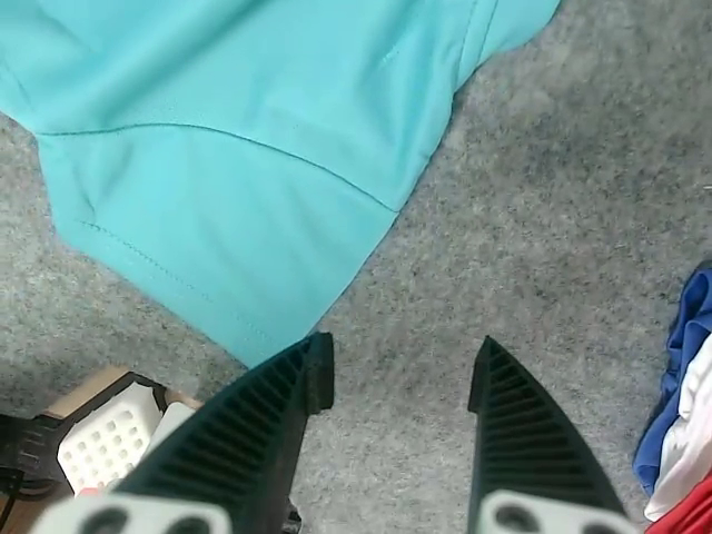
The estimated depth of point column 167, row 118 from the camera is 19.4 centimetres.
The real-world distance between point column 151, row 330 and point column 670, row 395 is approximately 24.7 centimetres.
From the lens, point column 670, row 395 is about 24.0 centimetres away.
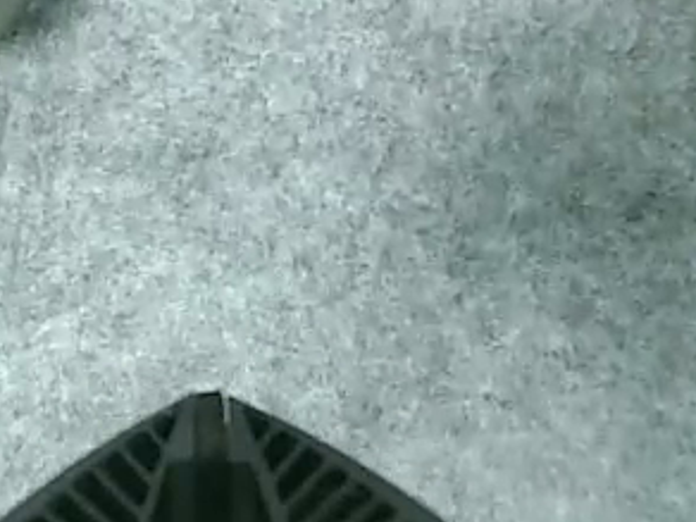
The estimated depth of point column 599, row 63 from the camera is 22.1 centimetres.
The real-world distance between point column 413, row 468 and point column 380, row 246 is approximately 4.6 centimetres.
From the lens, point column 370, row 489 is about 10.8 centimetres away.
